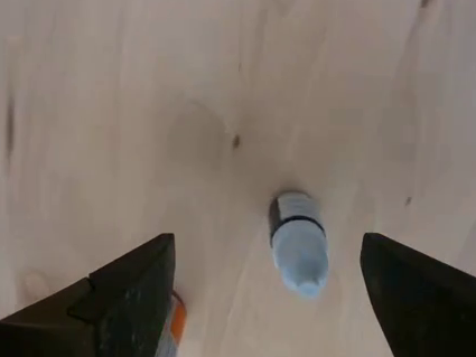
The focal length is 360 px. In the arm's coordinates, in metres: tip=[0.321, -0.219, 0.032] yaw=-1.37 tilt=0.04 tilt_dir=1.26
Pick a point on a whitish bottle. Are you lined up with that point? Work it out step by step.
Whitish bottle: at (297, 240)
Going straight down, the gripper lands at: (252, 204)
Error right in the picture ≈ 0.014 m
Error up in the picture ≈ -0.001 m
Picture right, in the arm's axes = (cos(yaw), sin(yaw)) = (cos(-1.37), sin(-1.37)) = (0.199, -0.980)
Picture up, in the arm's axes = (-sin(yaw), cos(yaw)) = (0.980, 0.199)
Move = error right × picture right + error up × picture up = 0.014 × (0.199, -0.980) + (-0.001) × (0.980, 0.199) = (0.002, -0.014) m
New position = tip + move = (0.321, -0.219) + (0.002, -0.014) = (0.323, -0.233) m
Length of the move = √(0.002² + (-0.014)²) = 0.014 m
Lined up (within 0.02 m)? 0.014 < 0.02, so yes
